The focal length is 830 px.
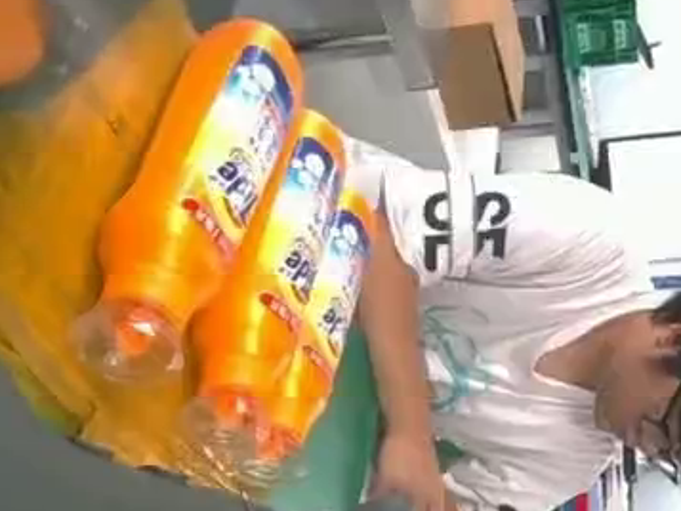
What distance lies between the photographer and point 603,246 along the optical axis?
95.3 cm

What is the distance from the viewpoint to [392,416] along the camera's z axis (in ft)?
3.132

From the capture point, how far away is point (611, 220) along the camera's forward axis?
956mm

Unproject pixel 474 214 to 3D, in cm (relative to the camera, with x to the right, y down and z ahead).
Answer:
(15.3, -4.7, 93.7)

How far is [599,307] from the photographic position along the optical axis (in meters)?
0.991

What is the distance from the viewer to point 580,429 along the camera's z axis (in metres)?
1.041

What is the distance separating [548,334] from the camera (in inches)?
40.39

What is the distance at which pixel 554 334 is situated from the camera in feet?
3.355

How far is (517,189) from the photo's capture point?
953 mm

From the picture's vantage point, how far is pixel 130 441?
1.904 ft
